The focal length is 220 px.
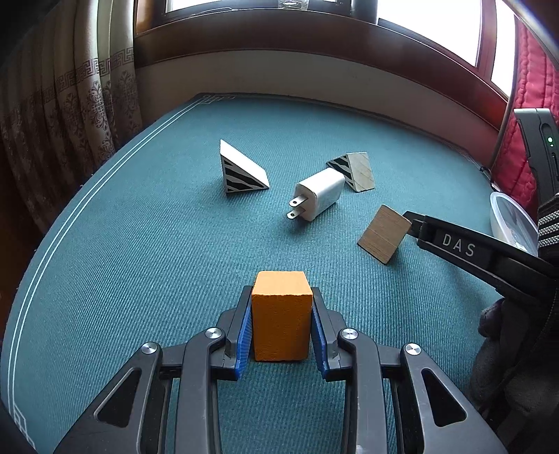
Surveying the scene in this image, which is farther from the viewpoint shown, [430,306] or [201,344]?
[430,306]

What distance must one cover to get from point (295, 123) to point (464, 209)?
293mm

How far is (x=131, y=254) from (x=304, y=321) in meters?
0.137

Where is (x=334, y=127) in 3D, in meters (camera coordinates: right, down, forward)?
(0.092, -0.183, 0.321)

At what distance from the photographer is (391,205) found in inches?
7.93

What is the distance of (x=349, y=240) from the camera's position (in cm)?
16.6

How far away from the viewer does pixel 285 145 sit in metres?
0.261

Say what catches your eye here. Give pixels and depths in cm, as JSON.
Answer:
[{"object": "green table", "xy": [140, 279], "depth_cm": 12.8}, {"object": "orange block", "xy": [281, 318], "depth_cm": 10.0}]

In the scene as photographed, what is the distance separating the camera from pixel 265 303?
99mm

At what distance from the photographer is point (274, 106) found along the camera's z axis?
1.212ft

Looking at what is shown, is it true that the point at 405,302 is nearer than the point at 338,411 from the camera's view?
No

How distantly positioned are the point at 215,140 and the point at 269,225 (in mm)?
170

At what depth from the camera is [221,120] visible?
0.313 metres

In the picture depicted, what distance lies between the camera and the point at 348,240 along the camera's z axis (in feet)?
0.544

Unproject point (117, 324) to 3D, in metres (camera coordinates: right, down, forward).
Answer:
(-0.107, 0.058, 0.103)

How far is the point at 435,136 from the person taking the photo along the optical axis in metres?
0.412

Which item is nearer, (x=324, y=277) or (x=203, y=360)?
(x=203, y=360)

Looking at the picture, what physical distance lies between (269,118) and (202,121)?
0.115 m
